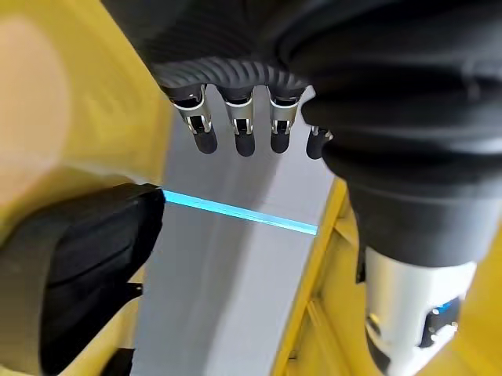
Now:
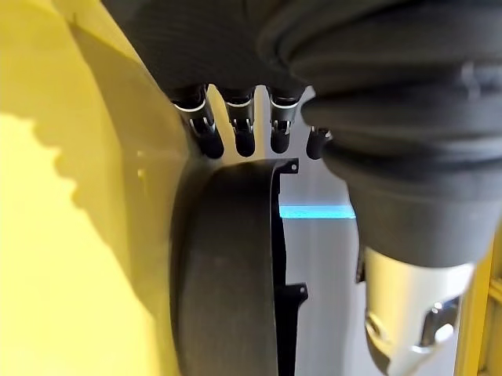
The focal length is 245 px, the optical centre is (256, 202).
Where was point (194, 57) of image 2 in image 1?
on the gripper
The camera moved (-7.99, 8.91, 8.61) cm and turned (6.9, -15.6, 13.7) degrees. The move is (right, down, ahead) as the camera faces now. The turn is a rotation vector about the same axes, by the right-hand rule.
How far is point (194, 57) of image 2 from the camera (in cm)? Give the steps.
In image 1: it moves with the camera, so can't triangulate
Depth by eye ≈ 7.6 cm
